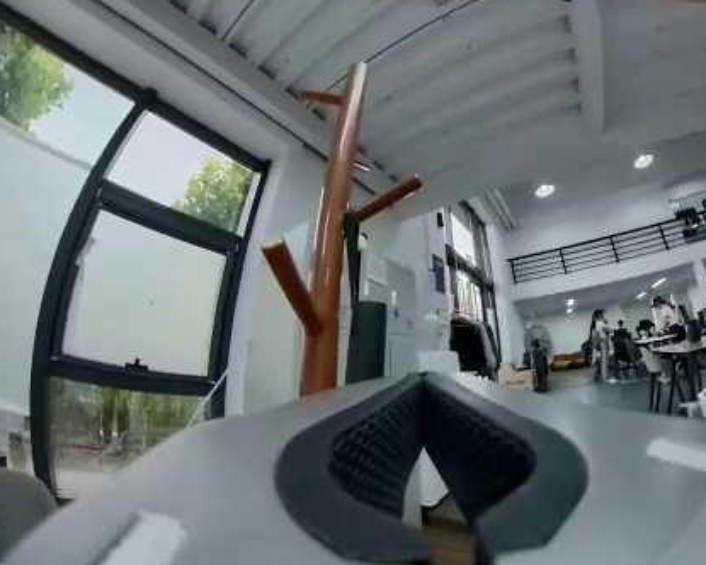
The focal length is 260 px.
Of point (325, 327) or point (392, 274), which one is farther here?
point (392, 274)

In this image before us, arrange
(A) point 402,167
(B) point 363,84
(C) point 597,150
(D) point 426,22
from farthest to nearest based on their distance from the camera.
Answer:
(A) point 402,167 > (C) point 597,150 > (D) point 426,22 > (B) point 363,84

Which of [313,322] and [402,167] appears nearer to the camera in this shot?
[313,322]

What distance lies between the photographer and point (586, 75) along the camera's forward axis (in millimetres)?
870

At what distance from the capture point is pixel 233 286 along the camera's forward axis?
161.8 centimetres

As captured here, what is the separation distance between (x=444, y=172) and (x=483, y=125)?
638mm

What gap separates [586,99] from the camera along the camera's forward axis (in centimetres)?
103.1

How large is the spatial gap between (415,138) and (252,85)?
131.5 cm

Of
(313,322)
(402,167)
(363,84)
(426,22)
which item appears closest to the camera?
(313,322)

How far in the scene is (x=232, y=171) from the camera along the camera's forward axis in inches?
68.57

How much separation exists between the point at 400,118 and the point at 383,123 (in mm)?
144

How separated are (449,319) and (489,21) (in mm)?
3093

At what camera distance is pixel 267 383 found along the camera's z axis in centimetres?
112.5

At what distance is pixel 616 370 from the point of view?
12.892ft

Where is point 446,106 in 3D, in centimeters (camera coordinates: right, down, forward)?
(63.3, -131.3, 154.8)

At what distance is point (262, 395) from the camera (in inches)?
44.95

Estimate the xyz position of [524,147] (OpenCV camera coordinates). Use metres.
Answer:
(1.394, -1.140, 1.636)

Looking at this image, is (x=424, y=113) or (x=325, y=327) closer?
(x=325, y=327)

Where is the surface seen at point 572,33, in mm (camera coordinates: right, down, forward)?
(1189, -1484, 717)

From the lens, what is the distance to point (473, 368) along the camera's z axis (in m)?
3.031

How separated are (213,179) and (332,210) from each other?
5.820 feet

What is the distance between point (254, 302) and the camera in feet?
4.555

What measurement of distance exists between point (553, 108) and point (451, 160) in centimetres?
102.3
